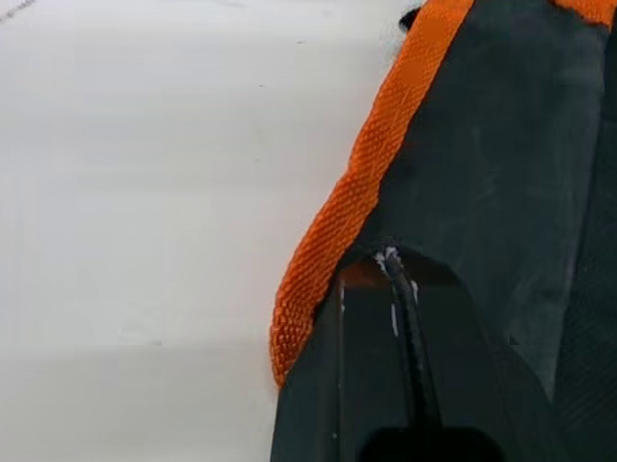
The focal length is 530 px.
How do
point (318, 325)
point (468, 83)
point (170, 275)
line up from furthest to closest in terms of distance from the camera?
point (468, 83) > point (170, 275) > point (318, 325)

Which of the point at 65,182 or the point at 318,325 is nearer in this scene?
the point at 318,325

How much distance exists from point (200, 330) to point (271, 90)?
0.06 m

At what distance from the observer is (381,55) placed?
144mm

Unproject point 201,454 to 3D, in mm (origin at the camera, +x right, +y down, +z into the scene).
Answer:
(-17, 36, 86)

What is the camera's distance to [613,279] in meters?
0.10

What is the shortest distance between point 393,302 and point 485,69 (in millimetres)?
82

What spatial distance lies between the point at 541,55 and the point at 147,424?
129 mm

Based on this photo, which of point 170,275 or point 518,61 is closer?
point 170,275

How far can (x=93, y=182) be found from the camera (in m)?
0.11

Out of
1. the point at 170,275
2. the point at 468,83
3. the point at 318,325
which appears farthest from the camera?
the point at 468,83

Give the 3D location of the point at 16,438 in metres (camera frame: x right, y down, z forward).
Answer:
(-0.046, 0.033, 0.086)

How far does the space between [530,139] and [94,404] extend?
0.11 meters

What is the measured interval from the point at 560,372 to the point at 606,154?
0.197ft

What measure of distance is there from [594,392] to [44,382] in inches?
3.72

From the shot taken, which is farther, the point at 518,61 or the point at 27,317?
the point at 518,61

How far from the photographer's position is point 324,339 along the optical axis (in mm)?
74

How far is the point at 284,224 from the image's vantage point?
0.357 feet

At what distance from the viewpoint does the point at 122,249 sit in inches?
4.14

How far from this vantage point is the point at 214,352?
95 millimetres

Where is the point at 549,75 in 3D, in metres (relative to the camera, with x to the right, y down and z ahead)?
(0.063, -0.040, 0.135)

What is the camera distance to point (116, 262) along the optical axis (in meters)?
0.10

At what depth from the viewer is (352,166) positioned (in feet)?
0.37
